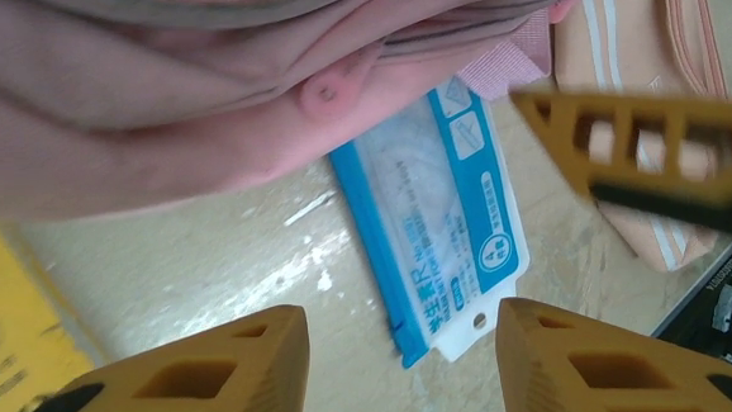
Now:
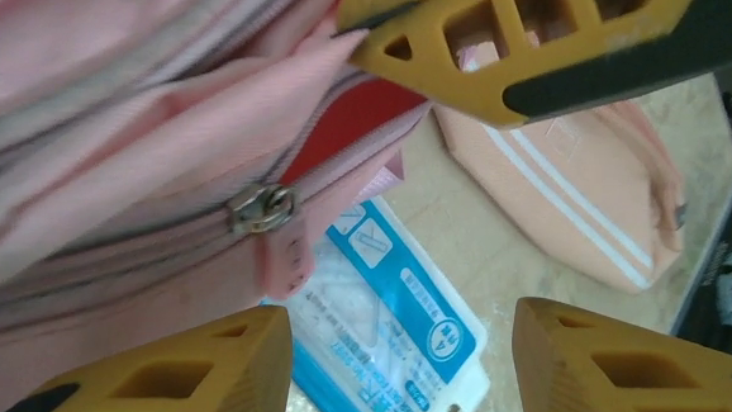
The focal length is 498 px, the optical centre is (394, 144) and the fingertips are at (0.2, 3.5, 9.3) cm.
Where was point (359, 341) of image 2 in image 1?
[427, 224]
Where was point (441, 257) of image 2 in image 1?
[515, 175]
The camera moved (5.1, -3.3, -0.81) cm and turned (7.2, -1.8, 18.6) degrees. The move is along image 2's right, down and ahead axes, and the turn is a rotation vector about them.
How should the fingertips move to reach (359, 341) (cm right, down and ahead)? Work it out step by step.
Same point in image 1: (427, 224)
Lens distortion: small
Corrected for the turn = (427, 224) rotated by (-7.2, 1.8, -18.6) degrees = (478, 271)
Shift in x = 478 - 359 = 119 px
Pixels from centre = 478 - 394 = 84 px
Depth = (focal length * move right - pixels from centre * move ahead) / shift = (498 * 5.1 - 84 * (-0.81)) / 119 = (2539.8 - (-68.04)) / 119 = 2607.84 / 119 = 21.9 cm
Right of the camera = (x - centre x) * depth / focal length = (359 - 394) * 21.9 / 498 = -1.5 cm
Down from the camera = (y - centre y) * depth / focal length = (341 - 144) * 21.9 / 498 = 8.7 cm
Offset = (right, down, depth) - fingertips = (-1.5, 8.7, 21.9) - (0.2, 3.5, 9.3) = (-1.7, 5.2, 12.6) cm
Would closing now pinch that exact spot? no
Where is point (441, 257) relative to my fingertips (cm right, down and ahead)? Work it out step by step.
Same point in image 1: (515, 175)
Lens distortion: small
Corrected for the turn = (515, 175) rotated by (-7.2, 1.8, -18.6) degrees = (547, 194)
Shift in x = 547 - 441 = 106 px
Pixels from centre = 547 - 394 = 153 px
Depth = (focal length * move right - pixels from centre * move ahead) / shift = (498 * 5.1 - 153 * (-0.81)) / 106 = (2539.8 - (-123.93)) / 106 = 2663.73 / 106 = 25.1 cm
Right of the camera = (x - centre x) * depth / focal length = (441 - 394) * 25.1 / 498 = 2.4 cm
Down from the camera = (y - centre y) * depth / focal length = (257 - 144) * 25.1 / 498 = 5.7 cm
Offset = (right, down, depth) - fingertips = (2.4, 5.7, 25.1) - (0.2, 3.5, 9.3) = (2.2, 2.2, 15.8) cm
Would closing now pinch that exact spot? no
